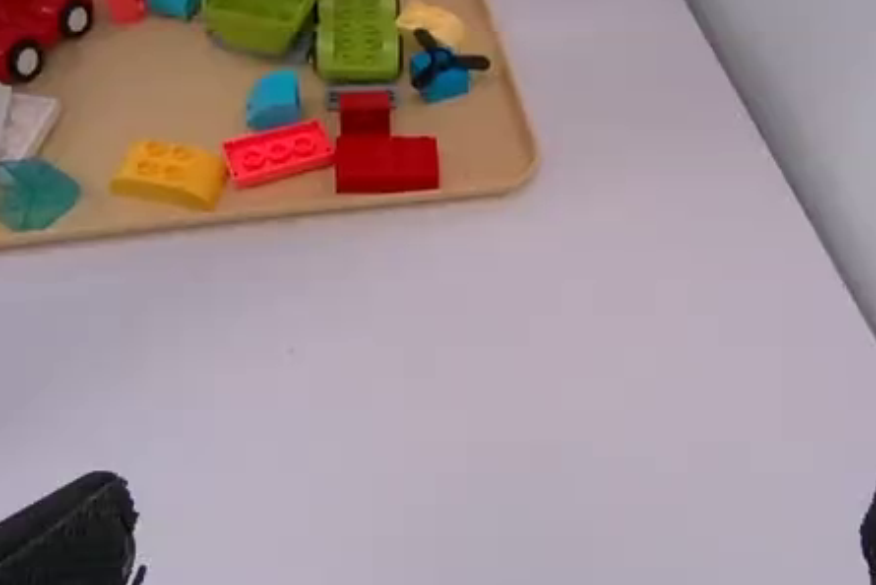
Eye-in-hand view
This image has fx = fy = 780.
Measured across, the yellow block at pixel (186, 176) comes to 3.5 cm.
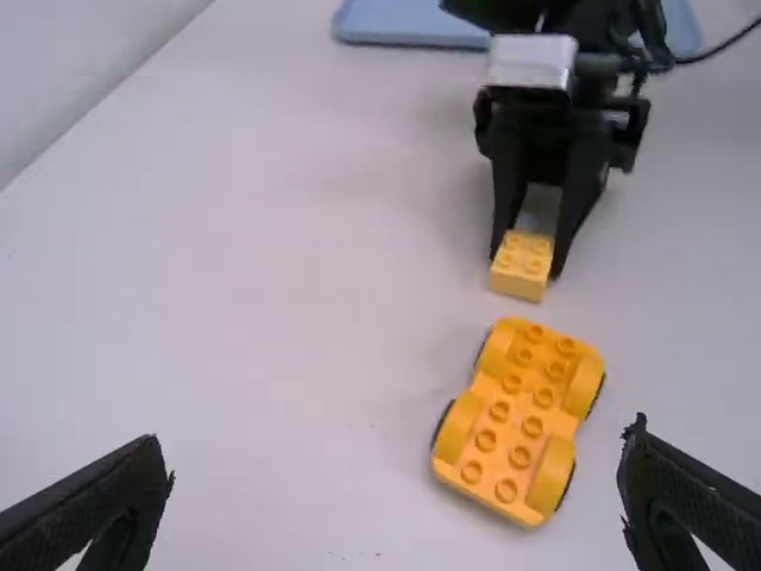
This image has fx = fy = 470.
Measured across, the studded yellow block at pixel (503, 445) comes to 5.2 cm.
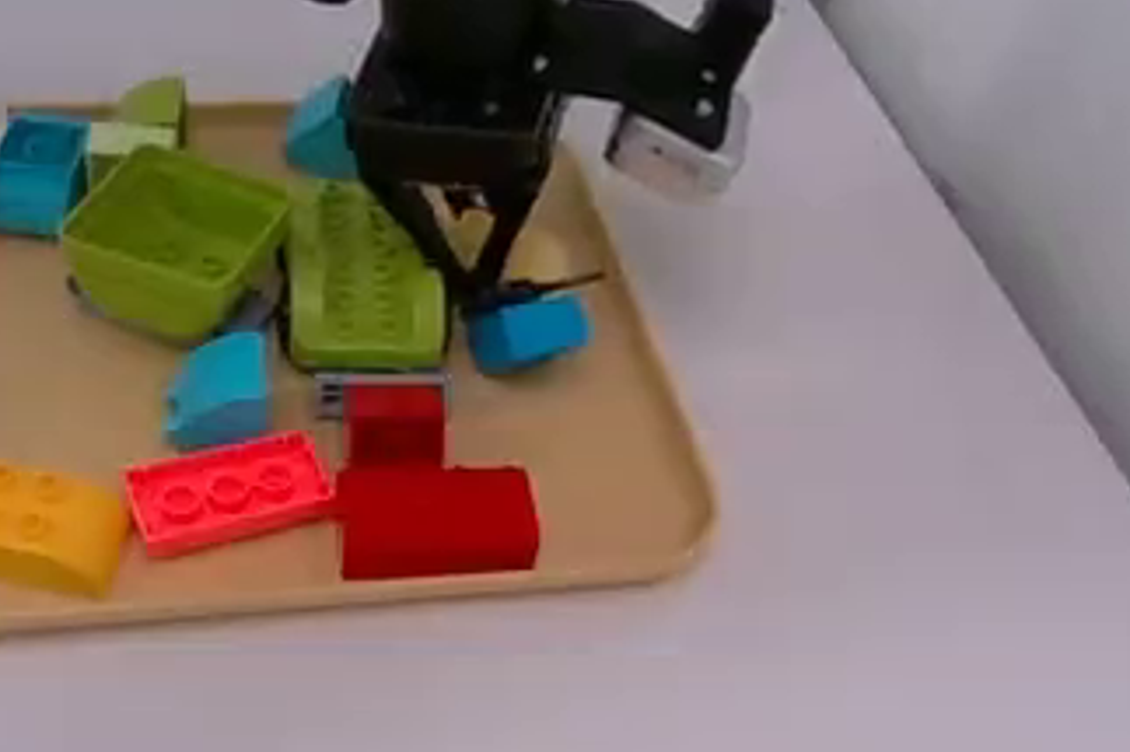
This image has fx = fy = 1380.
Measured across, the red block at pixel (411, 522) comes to 3.6 cm.
